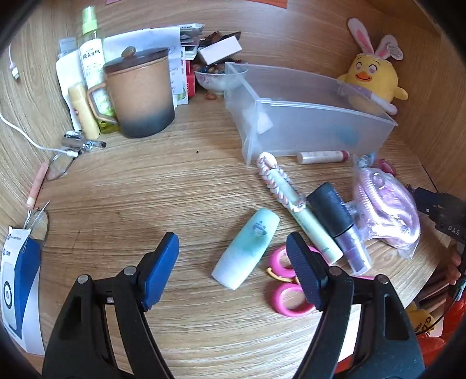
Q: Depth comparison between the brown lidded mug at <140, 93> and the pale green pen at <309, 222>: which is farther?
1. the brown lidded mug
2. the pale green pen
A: 1
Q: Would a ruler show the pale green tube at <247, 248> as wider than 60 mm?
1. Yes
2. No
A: 2
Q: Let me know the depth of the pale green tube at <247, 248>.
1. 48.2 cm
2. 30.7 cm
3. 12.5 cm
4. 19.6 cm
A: 3
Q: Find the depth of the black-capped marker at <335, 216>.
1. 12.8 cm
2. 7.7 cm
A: 1
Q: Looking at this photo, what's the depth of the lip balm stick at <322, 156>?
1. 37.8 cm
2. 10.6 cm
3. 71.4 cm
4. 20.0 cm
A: 4
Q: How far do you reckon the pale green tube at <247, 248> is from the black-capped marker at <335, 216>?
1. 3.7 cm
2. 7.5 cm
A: 2
